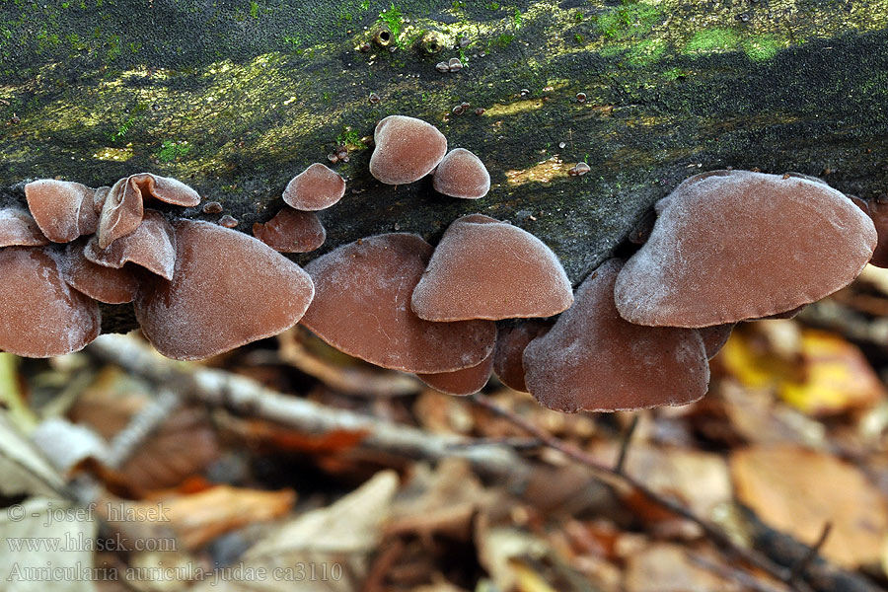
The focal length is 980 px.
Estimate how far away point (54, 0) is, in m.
0.203
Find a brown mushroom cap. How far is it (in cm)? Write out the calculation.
Location: (743, 250)
Edges: (617, 281), (869, 220)
Span in the image = √((869 − 617)² + (281 − 220)²) = 259 px
Real span ≈ 5.3 cm
Distance = focal length × real span ÷ span in the image = 980 × 5.3 ÷ 259 = 20.1 cm
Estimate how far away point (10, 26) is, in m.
0.201
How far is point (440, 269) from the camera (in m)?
0.210
